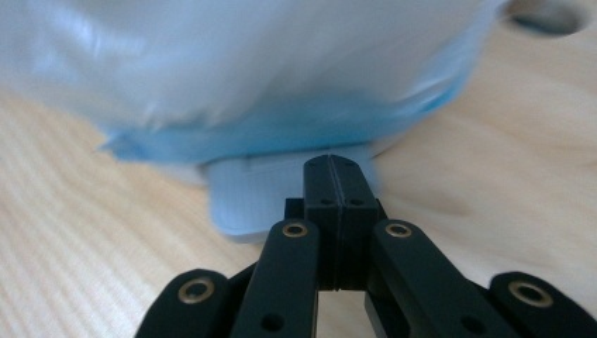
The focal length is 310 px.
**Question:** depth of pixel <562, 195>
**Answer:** Around 135 millimetres.

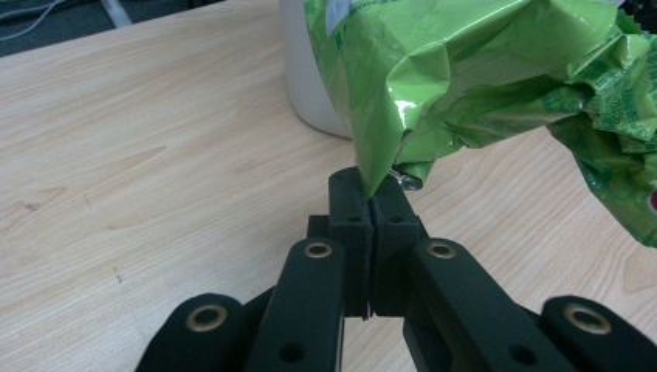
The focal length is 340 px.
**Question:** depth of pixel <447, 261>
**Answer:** Around 70 millimetres.

